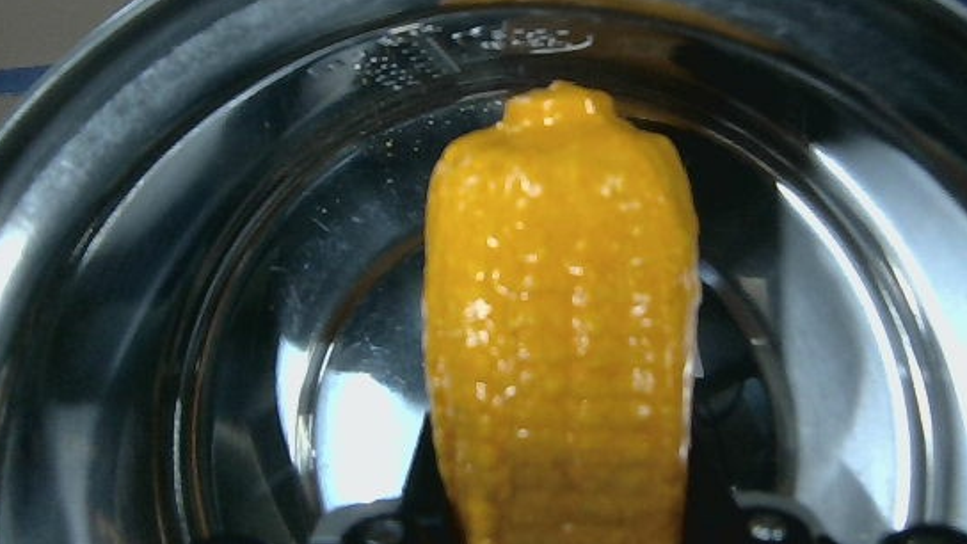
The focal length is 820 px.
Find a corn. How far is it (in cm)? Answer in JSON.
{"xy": [564, 288], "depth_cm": 12.0}
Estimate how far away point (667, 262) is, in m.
0.120
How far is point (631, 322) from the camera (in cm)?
11.9
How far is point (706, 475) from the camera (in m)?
0.130
